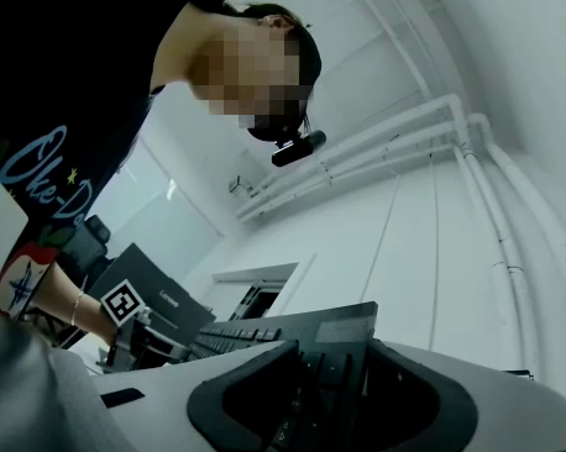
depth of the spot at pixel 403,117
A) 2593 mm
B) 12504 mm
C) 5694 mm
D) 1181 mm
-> D)
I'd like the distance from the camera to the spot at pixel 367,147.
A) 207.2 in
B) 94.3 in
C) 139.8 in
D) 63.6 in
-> D)
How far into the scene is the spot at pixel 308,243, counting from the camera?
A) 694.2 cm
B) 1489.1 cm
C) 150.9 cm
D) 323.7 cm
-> C)
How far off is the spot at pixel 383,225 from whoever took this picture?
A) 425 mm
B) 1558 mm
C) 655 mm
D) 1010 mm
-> D)
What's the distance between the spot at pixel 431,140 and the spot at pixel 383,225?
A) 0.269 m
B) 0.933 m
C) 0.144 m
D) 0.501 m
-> B)
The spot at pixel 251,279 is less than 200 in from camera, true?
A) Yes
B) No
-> A)
